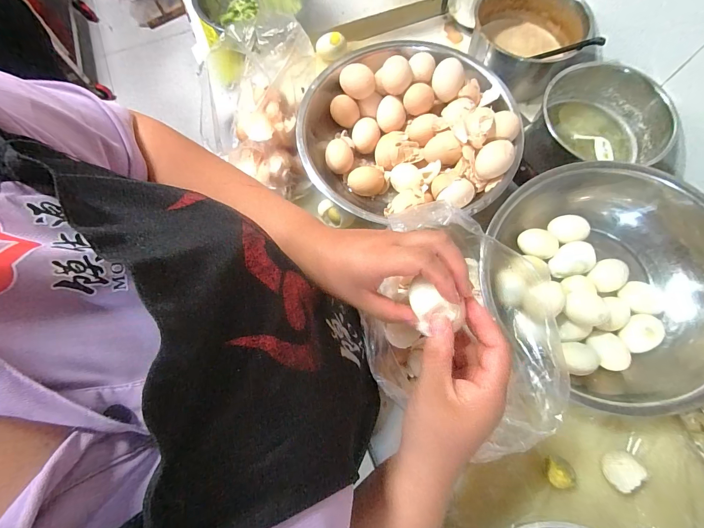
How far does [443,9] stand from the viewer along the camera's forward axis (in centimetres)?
64.5

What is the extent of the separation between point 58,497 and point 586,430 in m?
0.50

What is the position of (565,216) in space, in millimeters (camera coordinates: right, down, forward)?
(297, -66, 471)

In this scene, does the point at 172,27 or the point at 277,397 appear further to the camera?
the point at 172,27

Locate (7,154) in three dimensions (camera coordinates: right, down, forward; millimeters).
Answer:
(-153, -49, 150)

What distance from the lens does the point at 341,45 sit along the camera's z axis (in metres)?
0.57

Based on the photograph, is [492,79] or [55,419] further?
[492,79]

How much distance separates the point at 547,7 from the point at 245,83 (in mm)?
518

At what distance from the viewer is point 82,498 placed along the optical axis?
0.13 meters

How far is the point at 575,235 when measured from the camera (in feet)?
1.54

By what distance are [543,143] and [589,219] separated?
14.1 centimetres

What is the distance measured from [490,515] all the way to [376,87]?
0.57 meters

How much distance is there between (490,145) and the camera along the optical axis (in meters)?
0.43

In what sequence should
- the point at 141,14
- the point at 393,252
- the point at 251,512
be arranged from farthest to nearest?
the point at 141,14 → the point at 393,252 → the point at 251,512

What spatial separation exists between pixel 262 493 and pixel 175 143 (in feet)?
0.95

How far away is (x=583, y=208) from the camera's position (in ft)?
1.51

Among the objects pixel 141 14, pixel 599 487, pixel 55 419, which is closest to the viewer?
pixel 55 419

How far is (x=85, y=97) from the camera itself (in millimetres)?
276

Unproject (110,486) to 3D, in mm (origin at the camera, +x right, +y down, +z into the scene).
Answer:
(-98, 91, 138)

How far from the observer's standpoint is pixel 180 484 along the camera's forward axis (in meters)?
0.14

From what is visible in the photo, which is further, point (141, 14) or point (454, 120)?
point (141, 14)

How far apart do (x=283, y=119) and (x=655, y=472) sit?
2.095 ft

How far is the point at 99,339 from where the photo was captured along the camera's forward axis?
0.493ft
